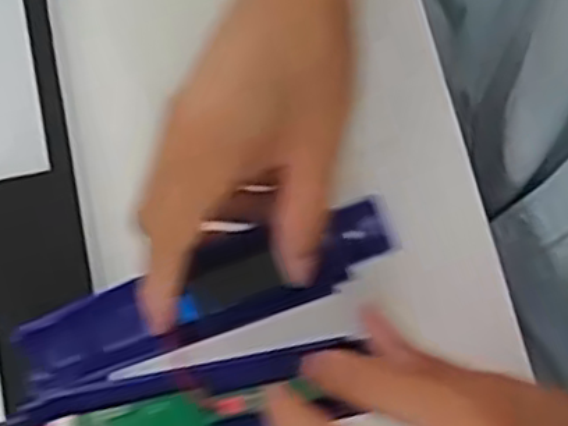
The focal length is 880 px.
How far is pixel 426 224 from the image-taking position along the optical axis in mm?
555

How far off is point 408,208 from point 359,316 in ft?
0.670

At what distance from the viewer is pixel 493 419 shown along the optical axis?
30.7cm

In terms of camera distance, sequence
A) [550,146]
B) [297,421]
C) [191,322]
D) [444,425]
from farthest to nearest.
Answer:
[550,146] → [191,322] → [297,421] → [444,425]

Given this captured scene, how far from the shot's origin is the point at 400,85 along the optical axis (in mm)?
546

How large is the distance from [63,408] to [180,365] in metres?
0.055

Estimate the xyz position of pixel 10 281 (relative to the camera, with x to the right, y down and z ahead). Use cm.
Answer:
(-14.3, 3.6, 45.9)

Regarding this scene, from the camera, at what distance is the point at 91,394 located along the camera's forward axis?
38.1cm

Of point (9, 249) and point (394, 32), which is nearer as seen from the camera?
point (9, 249)

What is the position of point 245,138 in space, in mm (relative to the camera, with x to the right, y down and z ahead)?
(-15, -29, 339)

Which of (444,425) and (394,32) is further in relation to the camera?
(394,32)

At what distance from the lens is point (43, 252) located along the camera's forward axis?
461 mm

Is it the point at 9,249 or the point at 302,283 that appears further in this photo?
the point at 9,249

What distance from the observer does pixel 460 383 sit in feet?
1.074

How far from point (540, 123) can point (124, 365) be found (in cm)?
23.8

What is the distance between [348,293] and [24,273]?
0.613ft

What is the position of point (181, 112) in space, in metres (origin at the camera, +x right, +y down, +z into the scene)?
(-0.040, -0.039, 0.342)

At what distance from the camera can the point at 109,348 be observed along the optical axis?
1.268ft

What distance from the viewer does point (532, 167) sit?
0.466 meters

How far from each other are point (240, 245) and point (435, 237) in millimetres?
211

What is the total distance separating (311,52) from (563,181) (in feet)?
0.575

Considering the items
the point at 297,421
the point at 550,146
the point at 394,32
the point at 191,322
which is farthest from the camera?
the point at 394,32

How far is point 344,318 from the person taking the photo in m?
0.365
